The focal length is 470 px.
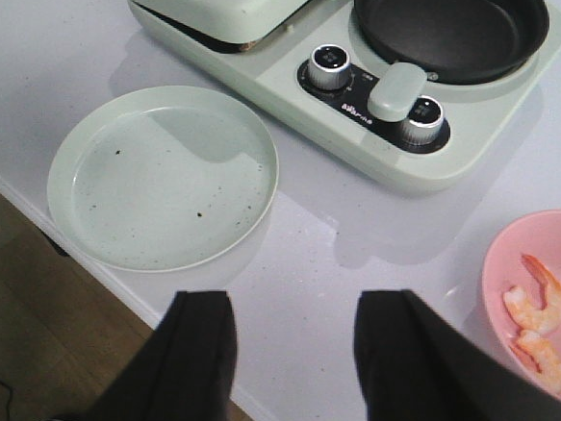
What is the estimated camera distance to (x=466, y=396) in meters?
0.07

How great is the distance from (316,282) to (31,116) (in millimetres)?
306

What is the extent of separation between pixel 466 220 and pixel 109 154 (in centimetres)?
30.9

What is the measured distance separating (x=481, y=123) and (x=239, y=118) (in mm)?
203

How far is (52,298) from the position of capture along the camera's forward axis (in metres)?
1.14

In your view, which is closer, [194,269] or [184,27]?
[194,269]

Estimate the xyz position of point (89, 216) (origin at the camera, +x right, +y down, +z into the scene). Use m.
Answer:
(-0.153, 0.005, 0.383)

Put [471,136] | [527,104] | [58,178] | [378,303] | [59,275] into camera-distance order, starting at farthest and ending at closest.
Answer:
[59,275] → [527,104] → [58,178] → [471,136] → [378,303]

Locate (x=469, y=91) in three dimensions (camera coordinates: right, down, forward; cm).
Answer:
(15.3, -9.6, 38.3)

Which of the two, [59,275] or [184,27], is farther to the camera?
[59,275]

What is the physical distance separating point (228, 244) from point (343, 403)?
137mm

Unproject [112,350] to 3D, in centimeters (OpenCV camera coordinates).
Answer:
(-37.7, 31.3, 107.9)

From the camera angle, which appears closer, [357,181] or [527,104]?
[357,181]

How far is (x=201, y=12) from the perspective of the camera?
37.6cm

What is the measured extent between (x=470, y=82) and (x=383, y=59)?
0.07m

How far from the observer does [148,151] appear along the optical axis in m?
0.42

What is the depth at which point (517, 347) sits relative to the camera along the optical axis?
1.079ft

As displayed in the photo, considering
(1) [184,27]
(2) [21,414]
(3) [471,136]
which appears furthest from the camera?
(2) [21,414]

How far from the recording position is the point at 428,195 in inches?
15.91

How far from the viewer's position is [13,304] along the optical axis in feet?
3.71

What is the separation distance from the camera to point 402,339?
0.305 feet

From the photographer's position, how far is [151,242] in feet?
1.22

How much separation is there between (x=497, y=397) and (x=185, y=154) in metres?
0.37
